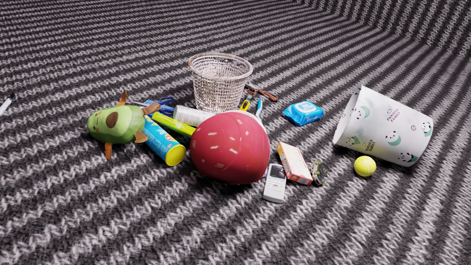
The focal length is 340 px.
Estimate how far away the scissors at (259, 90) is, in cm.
143.2
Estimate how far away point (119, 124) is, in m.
0.965
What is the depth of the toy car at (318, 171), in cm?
103.3
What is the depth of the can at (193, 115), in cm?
114.2
